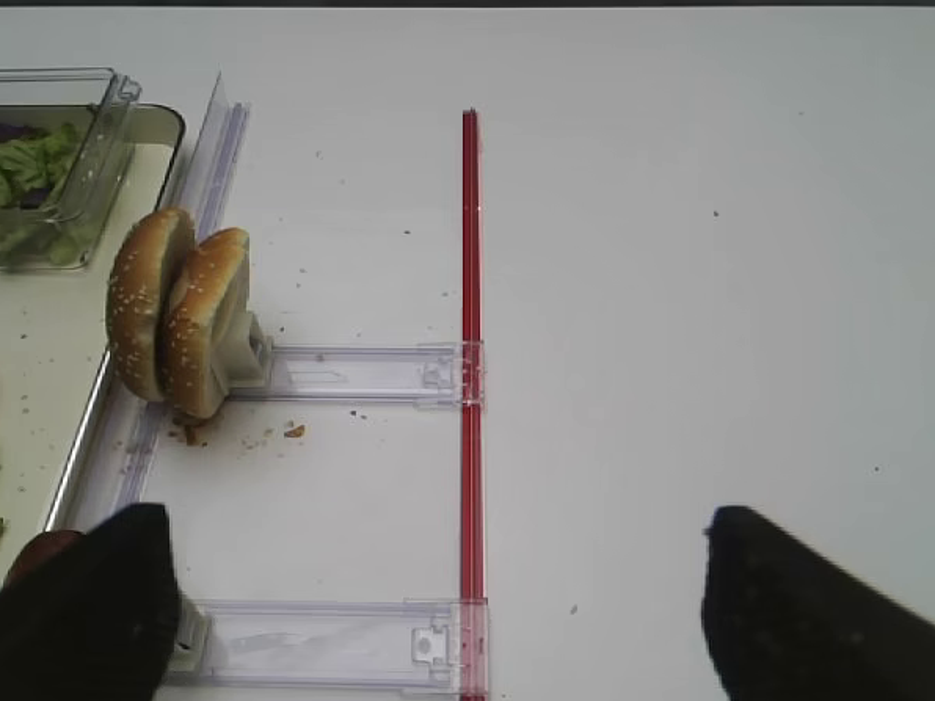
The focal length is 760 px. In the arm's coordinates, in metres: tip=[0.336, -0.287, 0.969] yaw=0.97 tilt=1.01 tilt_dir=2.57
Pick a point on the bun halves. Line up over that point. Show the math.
Bun halves: at (179, 322)
Spot straight below the gripper: below the picture
Gap right in the picture ≈ -0.118 m
Gap up in the picture ≈ 0.160 m
Picture right, in the arm's axes = (cos(yaw), sin(yaw)) = (cos(0.97), sin(0.97)) = (0.565, 0.825)
Picture up, in the arm's axes = (-sin(yaw), cos(yaw)) = (-0.825, 0.565)
Move = gap right × picture right + gap up × picture up = -0.118 × (0.565, 0.825) + 0.160 × (-0.825, 0.565) = (-0.199, -0.007) m
Target = tip + move = (0.336, -0.287) + (-0.199, -0.007) = (0.137, -0.294) m
Length of the move = √((-0.199)² + (-0.007)²) = 0.199 m
Lined up to begin with (within 0.02 m)? 0.199 ≥ 0.02, so no
